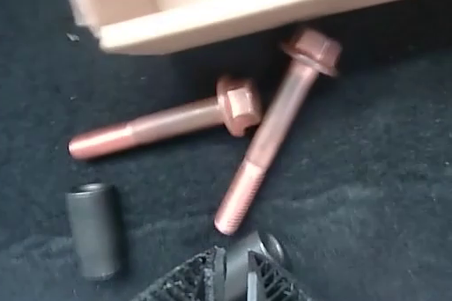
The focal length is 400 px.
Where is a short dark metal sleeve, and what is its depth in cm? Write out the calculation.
Location: (93, 230)
Opposite edges: (90, 183), (106, 279)
Apparent size = √((106 - 90)² + (279 - 183)²) = 97 px
Real size ≈ 3.9 cm
Distance = focal length × real size / apparent size = 400 × 3.9 / 97 = 16.1 cm
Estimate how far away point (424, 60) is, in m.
0.13
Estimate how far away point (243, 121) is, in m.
0.13
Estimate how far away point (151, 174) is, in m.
0.16
